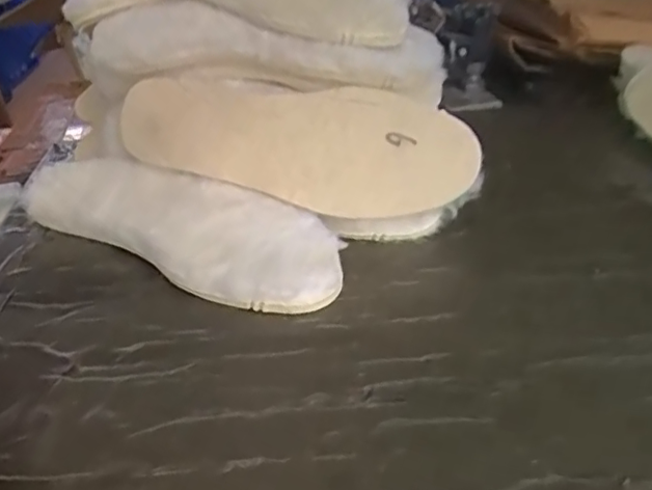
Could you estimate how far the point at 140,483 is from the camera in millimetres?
283

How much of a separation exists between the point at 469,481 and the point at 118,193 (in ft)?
1.032

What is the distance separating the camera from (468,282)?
42.2 centimetres

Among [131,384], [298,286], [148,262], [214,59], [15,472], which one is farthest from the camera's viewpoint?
[214,59]

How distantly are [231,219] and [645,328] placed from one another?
275 mm

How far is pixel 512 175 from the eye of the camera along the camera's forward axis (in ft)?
1.719

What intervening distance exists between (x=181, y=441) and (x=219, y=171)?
0.674 ft

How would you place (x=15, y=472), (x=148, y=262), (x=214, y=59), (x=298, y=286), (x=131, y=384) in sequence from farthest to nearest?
(x=214, y=59)
(x=148, y=262)
(x=298, y=286)
(x=131, y=384)
(x=15, y=472)

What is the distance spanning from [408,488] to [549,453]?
2.88 inches

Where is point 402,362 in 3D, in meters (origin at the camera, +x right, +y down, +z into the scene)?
(0.044, 0.068, 0.347)

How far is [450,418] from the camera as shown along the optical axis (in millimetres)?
311

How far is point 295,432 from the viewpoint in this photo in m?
0.307

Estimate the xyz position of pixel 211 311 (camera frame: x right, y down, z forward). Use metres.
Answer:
(-0.075, 0.044, 0.393)

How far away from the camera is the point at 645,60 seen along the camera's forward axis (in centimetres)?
59.2

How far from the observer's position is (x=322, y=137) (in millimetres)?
433

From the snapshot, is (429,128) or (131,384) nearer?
(131,384)

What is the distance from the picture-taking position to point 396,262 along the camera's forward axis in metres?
0.441

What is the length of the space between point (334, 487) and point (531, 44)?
602 millimetres

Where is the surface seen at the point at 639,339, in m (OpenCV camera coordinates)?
(0.186, 0.057, 0.358)

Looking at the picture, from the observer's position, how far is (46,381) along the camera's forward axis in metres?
0.338

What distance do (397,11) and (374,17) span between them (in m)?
0.016

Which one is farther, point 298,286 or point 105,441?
point 298,286
